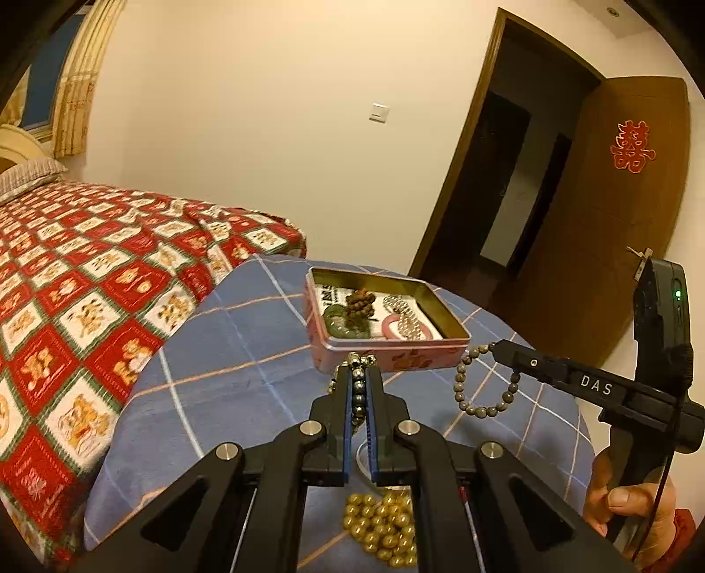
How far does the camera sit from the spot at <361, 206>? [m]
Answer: approx. 1.42 m
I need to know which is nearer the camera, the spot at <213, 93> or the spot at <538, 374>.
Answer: the spot at <538, 374>
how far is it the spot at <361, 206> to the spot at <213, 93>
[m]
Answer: approx. 1.19 m
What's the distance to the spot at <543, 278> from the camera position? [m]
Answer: approx. 1.40 m
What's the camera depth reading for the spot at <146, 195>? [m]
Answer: approx. 0.61 m
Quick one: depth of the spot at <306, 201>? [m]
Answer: approx. 1.43 m
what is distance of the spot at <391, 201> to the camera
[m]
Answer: approx. 1.39 m
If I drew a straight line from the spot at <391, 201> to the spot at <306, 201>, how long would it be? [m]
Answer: approx. 0.47 m
